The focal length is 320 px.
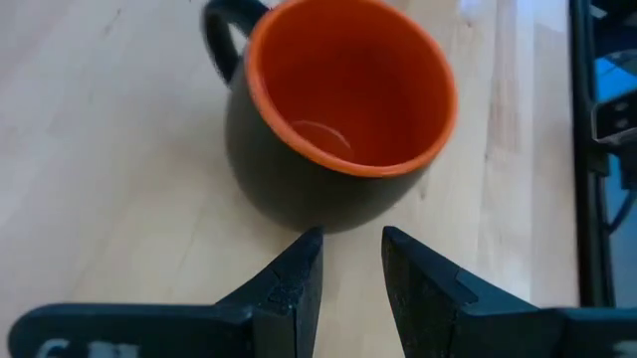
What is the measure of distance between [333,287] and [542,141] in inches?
9.43

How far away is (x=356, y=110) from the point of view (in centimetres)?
18.3

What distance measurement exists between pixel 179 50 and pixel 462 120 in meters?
0.232

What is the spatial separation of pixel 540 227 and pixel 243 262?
23.6 centimetres

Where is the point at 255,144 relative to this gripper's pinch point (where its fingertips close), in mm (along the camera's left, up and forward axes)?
(35, 33, 11)

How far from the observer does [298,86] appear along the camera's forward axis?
17.2cm

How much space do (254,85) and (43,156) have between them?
6.21 inches

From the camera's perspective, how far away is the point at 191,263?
0.187 meters

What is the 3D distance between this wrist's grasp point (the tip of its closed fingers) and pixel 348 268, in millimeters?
106

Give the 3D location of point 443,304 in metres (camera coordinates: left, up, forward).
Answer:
(-0.024, -0.024, 0.062)

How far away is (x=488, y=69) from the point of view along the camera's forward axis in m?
0.307

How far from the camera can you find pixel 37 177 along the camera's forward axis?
0.596 feet

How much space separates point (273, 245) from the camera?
20.2 cm

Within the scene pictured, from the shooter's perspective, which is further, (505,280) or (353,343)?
(505,280)

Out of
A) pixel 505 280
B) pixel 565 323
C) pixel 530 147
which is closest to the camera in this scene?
pixel 565 323

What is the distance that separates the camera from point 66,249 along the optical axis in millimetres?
173

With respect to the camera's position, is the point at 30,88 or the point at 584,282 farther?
the point at 584,282

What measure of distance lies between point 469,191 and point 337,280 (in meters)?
0.129

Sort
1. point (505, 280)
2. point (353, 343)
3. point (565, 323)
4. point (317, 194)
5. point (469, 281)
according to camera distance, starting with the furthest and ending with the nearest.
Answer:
point (505, 280) → point (353, 343) → point (317, 194) → point (469, 281) → point (565, 323)

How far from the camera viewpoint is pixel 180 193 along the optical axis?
19.8cm

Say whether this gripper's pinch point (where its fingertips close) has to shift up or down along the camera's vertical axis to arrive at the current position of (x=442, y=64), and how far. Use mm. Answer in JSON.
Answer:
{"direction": "up", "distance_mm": 70}

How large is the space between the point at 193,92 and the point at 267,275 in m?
0.190

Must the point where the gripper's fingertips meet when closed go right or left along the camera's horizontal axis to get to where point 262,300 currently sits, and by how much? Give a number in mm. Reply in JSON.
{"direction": "left", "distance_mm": 21}

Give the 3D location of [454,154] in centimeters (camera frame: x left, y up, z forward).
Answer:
(-10.8, 2.3, 26.2)

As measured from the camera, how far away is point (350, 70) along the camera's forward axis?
16.6 centimetres

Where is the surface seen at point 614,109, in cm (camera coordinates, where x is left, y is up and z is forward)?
(-26.2, 6.5, 28.5)

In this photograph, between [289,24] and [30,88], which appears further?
[30,88]
